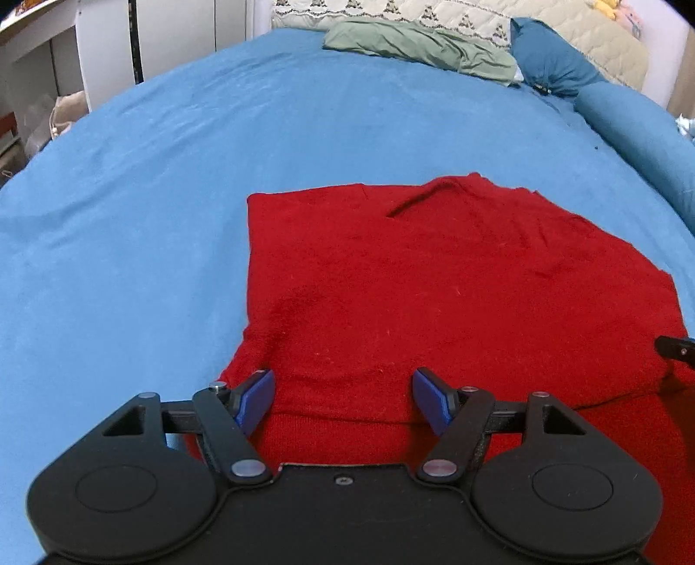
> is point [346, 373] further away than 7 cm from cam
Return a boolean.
true
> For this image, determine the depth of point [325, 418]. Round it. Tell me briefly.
Estimated at 13 cm.
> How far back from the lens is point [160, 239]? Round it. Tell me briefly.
Somewhere near 19 cm.
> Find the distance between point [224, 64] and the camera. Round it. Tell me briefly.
52 cm.
